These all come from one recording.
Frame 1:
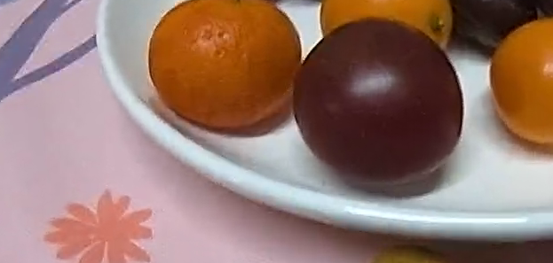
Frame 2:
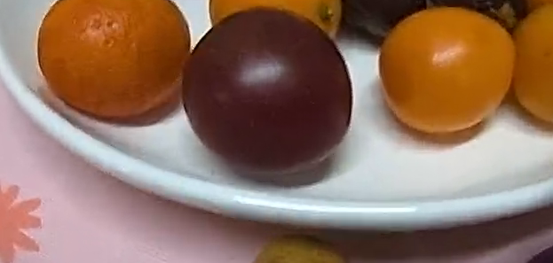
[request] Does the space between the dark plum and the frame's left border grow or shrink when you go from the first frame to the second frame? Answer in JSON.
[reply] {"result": "shrink"}
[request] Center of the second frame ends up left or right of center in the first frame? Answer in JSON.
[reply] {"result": "right"}
